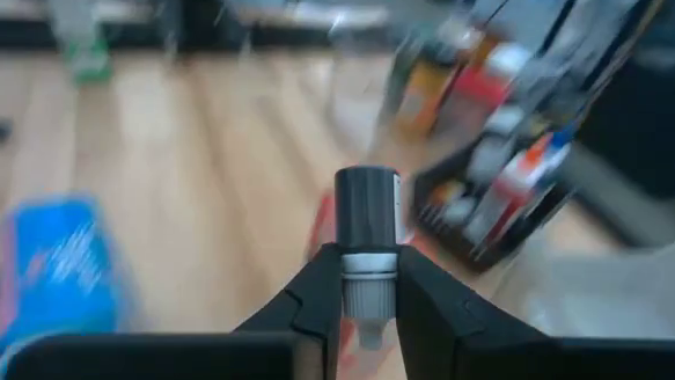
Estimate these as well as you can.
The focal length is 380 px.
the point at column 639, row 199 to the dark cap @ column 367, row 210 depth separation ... 1936 mm.
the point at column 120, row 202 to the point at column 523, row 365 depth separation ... 296 mm.
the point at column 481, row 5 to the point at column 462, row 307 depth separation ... 3925 mm.
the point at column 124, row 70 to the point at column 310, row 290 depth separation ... 417 mm.
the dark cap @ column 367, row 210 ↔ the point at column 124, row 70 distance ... 514 mm.
